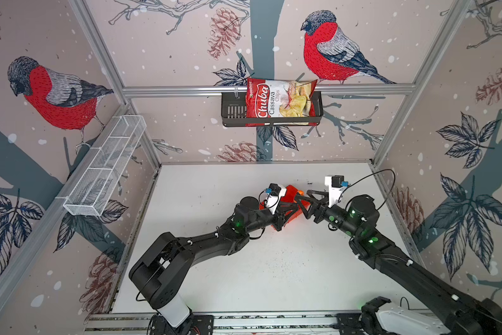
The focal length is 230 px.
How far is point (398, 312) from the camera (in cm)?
59.2
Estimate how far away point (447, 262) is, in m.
0.819
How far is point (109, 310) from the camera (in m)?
0.812
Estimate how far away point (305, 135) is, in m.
1.168
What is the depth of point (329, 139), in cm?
118.5
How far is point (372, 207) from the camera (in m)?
0.579
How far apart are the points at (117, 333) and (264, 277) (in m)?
0.514
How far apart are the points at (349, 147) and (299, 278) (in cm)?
73.6
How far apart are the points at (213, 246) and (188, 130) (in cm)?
73.1
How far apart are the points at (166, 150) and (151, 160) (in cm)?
9.6
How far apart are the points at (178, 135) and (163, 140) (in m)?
0.085
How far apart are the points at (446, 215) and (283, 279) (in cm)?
62.4
